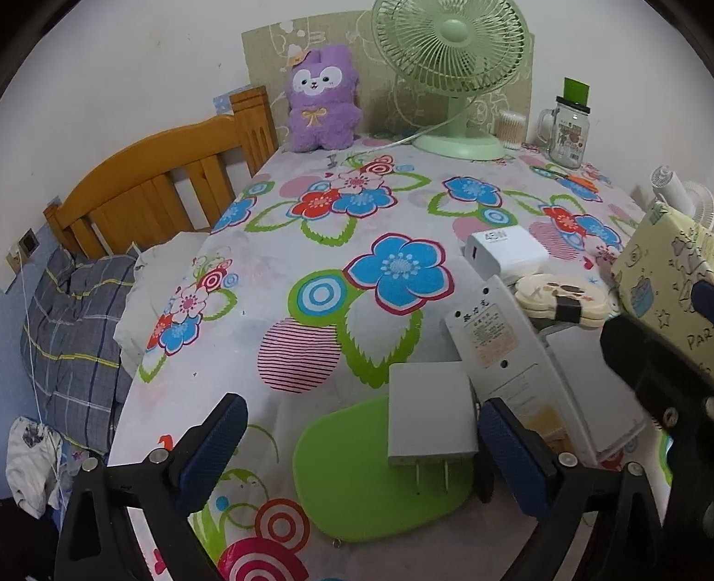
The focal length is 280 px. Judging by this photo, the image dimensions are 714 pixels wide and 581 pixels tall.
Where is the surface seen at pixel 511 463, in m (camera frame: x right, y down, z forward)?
(0.052, 0.056, 0.071)

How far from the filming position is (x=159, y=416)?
0.487 feet

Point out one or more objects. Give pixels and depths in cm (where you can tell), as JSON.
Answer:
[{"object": "long white power strip", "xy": [521, 362], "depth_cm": 12.1}, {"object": "floral tablecloth", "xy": [313, 233], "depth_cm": 27.4}, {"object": "grey plug charger", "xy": [431, 418], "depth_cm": 11.2}, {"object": "cotton-swab tub", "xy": [509, 129], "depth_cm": 43.3}, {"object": "purple plush", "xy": [323, 104], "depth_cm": 40.9}, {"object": "green fan", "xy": [452, 71]}]

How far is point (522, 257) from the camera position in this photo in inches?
7.43

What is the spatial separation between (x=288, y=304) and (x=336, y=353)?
2.34 inches

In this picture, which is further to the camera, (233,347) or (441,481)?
(233,347)

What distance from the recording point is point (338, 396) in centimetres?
15.5

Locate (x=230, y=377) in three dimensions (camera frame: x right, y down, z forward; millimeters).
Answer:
(-85, 56, 169)

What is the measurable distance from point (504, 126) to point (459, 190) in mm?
285

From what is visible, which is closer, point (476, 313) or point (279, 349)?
point (476, 313)

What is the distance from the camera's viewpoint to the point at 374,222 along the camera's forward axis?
27.7 cm

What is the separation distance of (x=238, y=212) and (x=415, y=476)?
34.3 centimetres

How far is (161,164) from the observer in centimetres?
51.9

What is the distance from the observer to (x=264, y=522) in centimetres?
10.4

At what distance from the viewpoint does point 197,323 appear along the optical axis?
0.21 m

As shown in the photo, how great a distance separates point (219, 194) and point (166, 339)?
1.697 ft

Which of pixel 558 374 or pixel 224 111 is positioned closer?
pixel 558 374

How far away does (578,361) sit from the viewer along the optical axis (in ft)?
0.39
